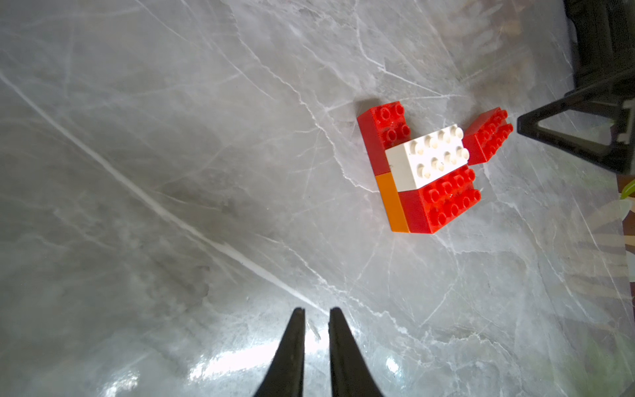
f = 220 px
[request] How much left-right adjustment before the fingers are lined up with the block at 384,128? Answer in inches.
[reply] Close to 2.1 inches right.
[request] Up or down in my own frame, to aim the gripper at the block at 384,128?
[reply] You'd move up.
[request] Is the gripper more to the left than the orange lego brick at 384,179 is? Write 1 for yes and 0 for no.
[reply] 1
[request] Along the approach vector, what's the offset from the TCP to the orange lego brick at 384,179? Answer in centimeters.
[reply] Something like 10.5 centimeters.
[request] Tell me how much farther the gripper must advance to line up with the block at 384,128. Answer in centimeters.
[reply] About 11.6 centimeters.
